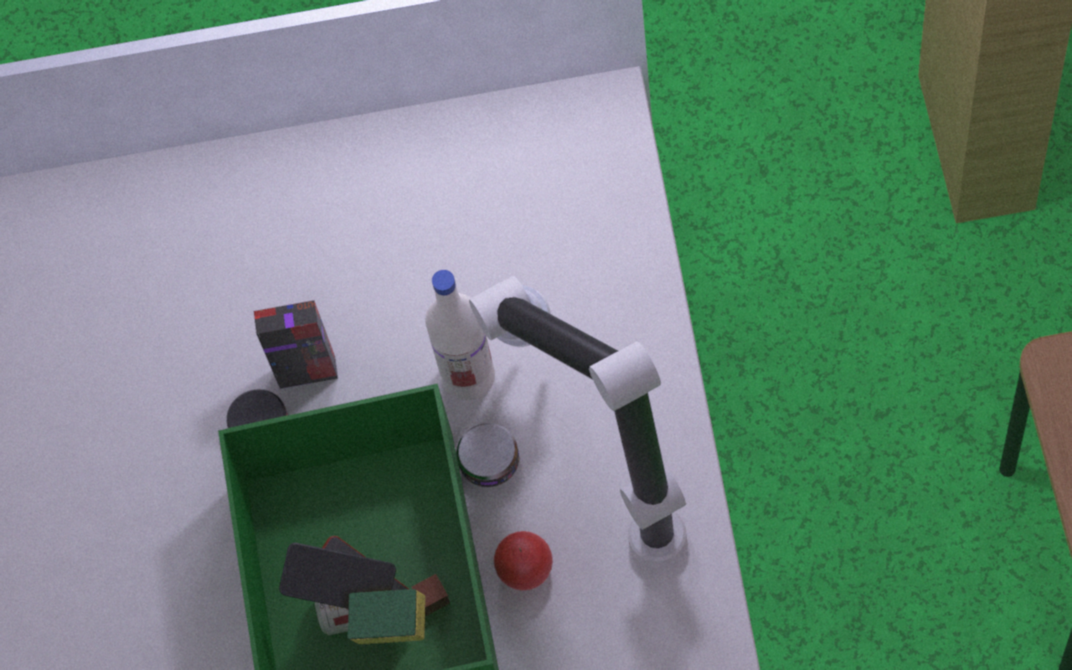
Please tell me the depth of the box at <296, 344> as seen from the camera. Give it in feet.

11.3 ft.

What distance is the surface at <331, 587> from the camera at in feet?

10.8 ft.

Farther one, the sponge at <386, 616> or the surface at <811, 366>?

The surface at <811, 366>.

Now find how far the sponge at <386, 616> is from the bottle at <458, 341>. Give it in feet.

1.3 ft.

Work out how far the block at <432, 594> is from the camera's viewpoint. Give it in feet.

11.1 ft.

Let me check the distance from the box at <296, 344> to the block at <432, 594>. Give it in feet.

1.3 ft.

